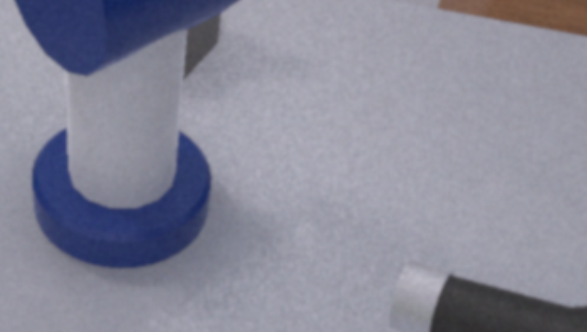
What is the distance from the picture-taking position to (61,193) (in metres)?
0.60

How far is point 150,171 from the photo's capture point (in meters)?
0.58

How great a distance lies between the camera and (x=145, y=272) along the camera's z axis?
0.60 meters

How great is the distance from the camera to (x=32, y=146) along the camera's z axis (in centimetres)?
67.3

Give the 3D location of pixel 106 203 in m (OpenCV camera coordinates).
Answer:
(-0.123, 0.025, 0.593)

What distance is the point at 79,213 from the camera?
1.924 feet

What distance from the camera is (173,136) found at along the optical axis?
22.94 inches

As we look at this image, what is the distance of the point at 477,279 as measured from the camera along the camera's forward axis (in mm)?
646

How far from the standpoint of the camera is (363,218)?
67.1cm

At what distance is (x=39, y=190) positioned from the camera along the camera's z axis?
597 mm
